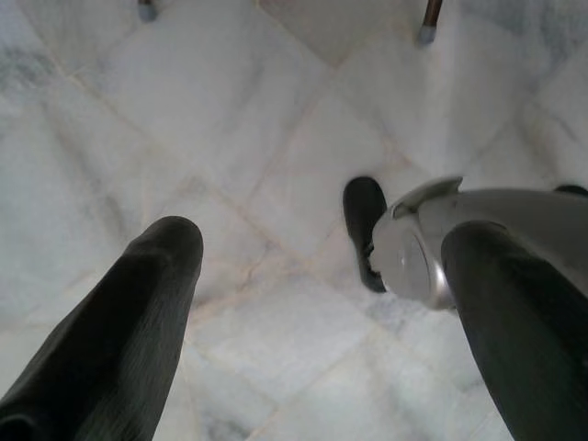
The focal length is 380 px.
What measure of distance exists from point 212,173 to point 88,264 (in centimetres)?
26.7

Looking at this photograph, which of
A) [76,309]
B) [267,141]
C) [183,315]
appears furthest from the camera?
[267,141]

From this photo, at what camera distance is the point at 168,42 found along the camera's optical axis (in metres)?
0.61

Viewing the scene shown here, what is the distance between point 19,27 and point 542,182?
0.89 meters

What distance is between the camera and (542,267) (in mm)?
74

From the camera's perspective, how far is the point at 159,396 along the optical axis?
0.07 m

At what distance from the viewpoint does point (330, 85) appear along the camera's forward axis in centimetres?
60.1

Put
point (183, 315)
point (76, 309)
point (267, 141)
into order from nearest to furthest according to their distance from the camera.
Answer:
1. point (76, 309)
2. point (183, 315)
3. point (267, 141)

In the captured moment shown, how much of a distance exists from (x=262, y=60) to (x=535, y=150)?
46.3 cm

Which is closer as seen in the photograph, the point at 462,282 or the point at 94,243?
the point at 462,282

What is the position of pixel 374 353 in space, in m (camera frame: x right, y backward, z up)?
(0.130, -0.623, -0.224)

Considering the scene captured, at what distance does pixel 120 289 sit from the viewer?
2.61 inches

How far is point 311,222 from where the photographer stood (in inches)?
24.19

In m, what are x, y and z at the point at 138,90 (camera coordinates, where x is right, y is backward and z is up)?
(-0.260, -0.612, 0.211)

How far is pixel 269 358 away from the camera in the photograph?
0.63 meters

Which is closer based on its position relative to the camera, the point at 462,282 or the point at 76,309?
the point at 76,309

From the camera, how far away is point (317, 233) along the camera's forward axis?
615 mm

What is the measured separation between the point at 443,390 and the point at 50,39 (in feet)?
2.87

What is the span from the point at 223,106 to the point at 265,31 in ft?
0.45

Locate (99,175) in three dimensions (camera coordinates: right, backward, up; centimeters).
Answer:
(-33.1, -62.5, 7.2)

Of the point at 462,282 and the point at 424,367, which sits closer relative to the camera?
the point at 462,282

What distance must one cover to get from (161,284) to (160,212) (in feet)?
1.93

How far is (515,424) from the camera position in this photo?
72 mm
